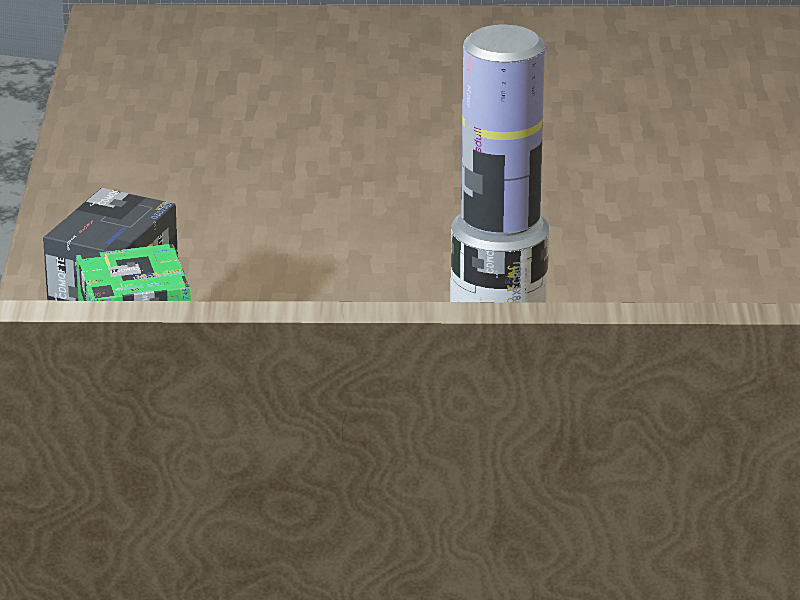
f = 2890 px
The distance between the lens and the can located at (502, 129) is 1.89 m.
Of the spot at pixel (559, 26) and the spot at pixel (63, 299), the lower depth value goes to the spot at pixel (63, 299).
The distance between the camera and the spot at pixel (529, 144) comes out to 1.90 m.
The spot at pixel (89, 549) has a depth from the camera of 1.41 m.
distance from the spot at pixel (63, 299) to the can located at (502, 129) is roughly 0.49 m
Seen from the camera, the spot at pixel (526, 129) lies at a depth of 1.89 m.
